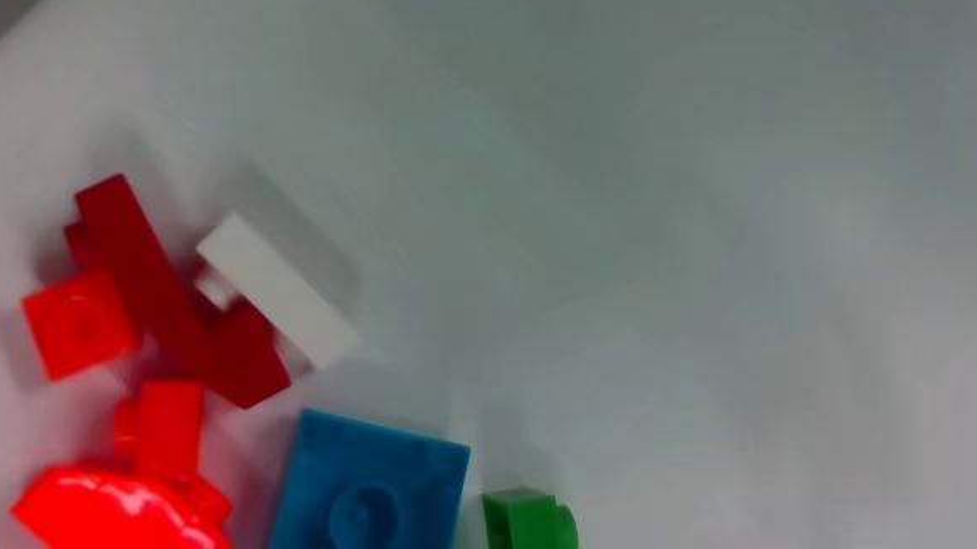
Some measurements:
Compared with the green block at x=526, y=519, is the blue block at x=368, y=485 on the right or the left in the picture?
left
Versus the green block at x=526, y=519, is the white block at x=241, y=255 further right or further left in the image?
left
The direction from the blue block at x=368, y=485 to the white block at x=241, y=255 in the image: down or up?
up
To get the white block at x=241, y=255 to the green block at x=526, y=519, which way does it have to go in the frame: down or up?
down
